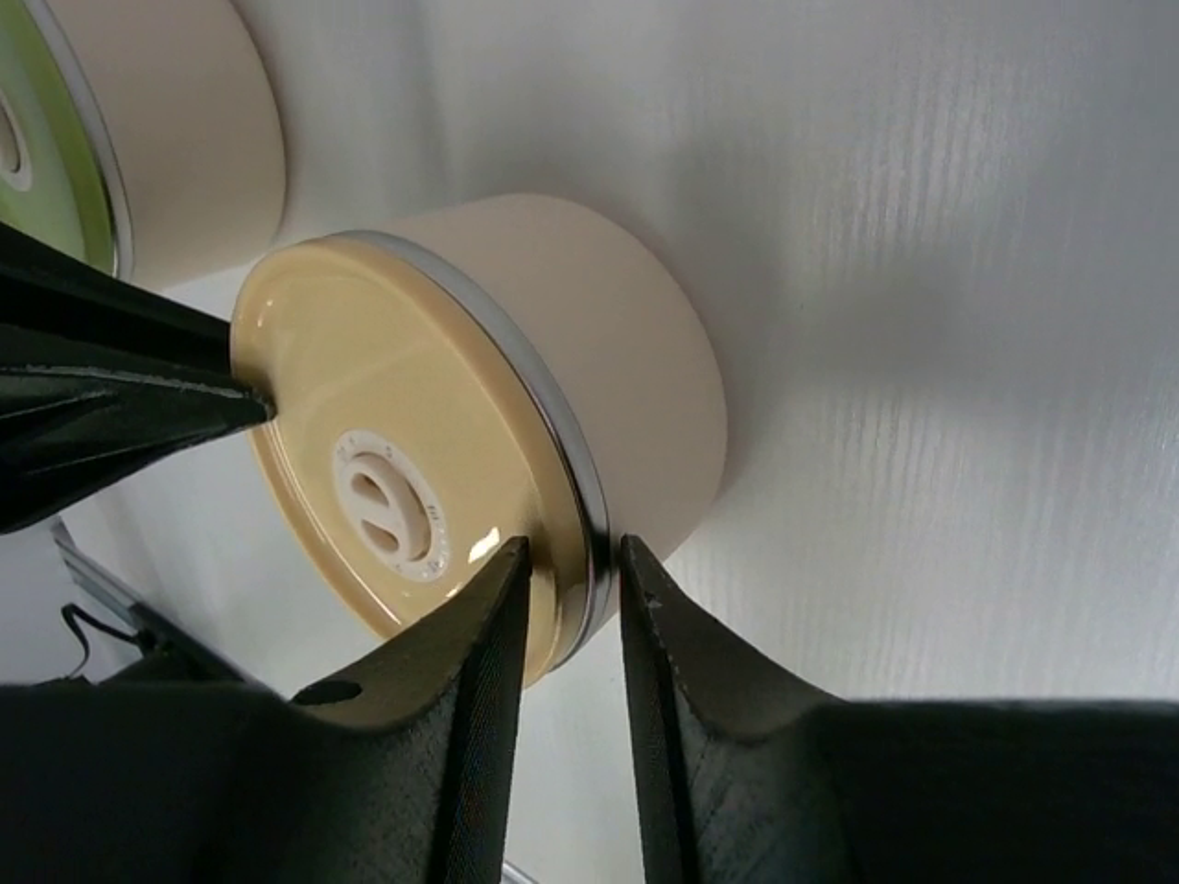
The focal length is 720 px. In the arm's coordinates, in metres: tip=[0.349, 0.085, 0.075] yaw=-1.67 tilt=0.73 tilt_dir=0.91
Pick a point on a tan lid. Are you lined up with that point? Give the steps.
Tan lid: pixel (408, 452)
Going straight down, the gripper lands at: (571, 546)
Gap right in the picture ≈ -0.041 m
Gap up in the picture ≈ 0.011 m
Picture right, in the arm's axes = (cos(yaw), sin(yaw)) = (cos(-1.67), sin(-1.67)) = (-0.099, -0.995)
Picture up, in the arm's axes = (-sin(yaw), cos(yaw)) = (0.995, -0.099)
Move = gap right × picture right + gap up × picture up = -0.041 × (-0.099, -0.995) + 0.011 × (0.995, -0.099) = (0.015, 0.040) m
Target = tip + move = (0.349, 0.085) + (0.015, 0.040) = (0.364, 0.125) m
Length of the move = √(0.015² + 0.040²) = 0.043 m
Lined up (within 0.02 m)? 0.043 ≥ 0.02, so no
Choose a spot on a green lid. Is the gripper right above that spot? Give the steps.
Green lid: pixel (56, 201)
Going straight down, the gripper lands at: (571, 546)
Gap right in the picture ≈ -0.199 m
Gap up in the picture ≈ 0.047 m
Picture right, in the arm's axes = (cos(yaw), sin(yaw)) = (cos(-1.67), sin(-1.67)) = (-0.099, -0.995)
Picture up, in the arm's axes = (-sin(yaw), cos(yaw)) = (0.995, -0.099)
Move = gap right × picture right + gap up × picture up = -0.199 × (-0.099, -0.995) + 0.047 × (0.995, -0.099) = (0.066, 0.193) m
Target = tip + move = (0.349, 0.085) + (0.066, 0.193) = (0.415, 0.278) m
Length of the move = √(0.066² + 0.193²) = 0.204 m
Lined up (within 0.02 m)? 0.204 ≥ 0.02, so no
